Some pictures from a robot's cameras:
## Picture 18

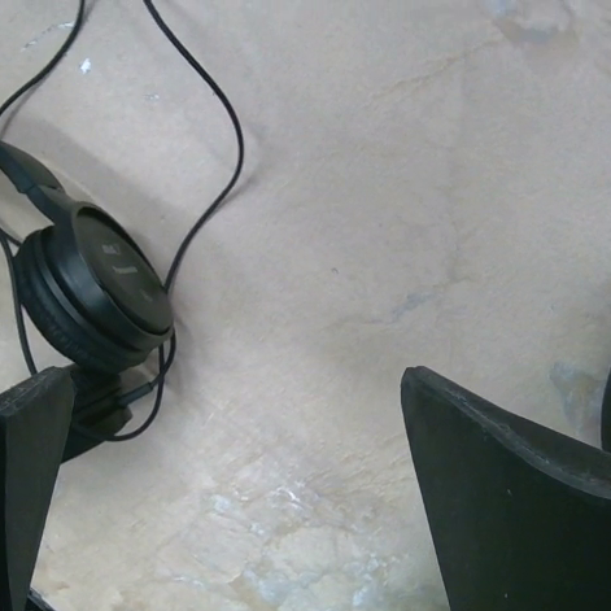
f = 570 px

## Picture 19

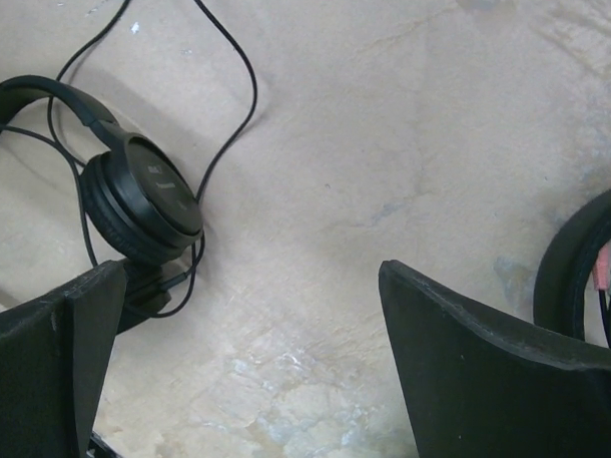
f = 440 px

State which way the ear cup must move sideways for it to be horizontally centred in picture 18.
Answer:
right
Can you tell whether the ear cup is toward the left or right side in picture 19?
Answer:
left
